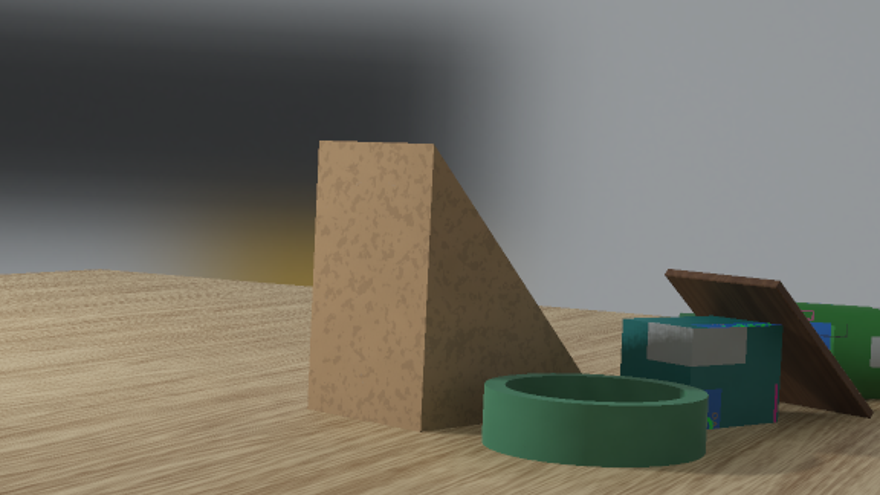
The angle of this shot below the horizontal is 3 degrees.
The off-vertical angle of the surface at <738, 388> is 0 degrees.
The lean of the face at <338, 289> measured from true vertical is 0 degrees.
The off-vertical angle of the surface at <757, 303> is 49 degrees.
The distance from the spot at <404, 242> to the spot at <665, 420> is 14.1 centimeters.
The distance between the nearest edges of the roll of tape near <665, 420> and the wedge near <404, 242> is 1.8 centimeters.
